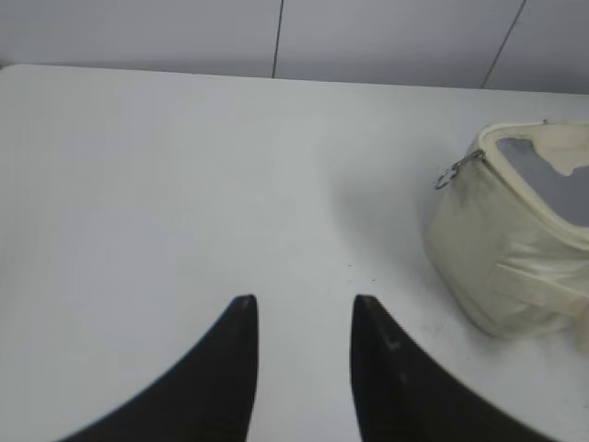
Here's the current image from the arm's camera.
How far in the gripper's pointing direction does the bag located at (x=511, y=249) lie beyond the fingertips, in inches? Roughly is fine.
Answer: 9 in.
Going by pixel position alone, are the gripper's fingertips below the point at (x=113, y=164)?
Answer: Yes.
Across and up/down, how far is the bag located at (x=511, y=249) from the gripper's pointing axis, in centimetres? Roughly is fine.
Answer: Right: 17 cm, down: 9 cm.
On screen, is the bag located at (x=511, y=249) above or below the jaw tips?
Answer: Above.
